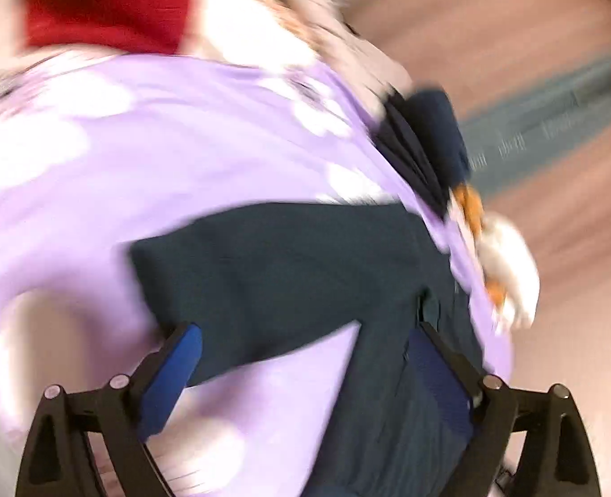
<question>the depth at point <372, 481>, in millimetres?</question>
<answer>approx. 200 millimetres</answer>
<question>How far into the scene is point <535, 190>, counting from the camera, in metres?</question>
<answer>approx. 1.059 metres</answer>
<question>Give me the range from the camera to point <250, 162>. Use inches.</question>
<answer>approx. 11.4 inches</answer>
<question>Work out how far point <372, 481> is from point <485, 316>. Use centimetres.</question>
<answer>approx. 79.8 centimetres</answer>
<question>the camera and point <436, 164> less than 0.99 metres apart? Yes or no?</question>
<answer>yes</answer>
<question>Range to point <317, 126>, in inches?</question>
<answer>approx. 18.0 inches</answer>
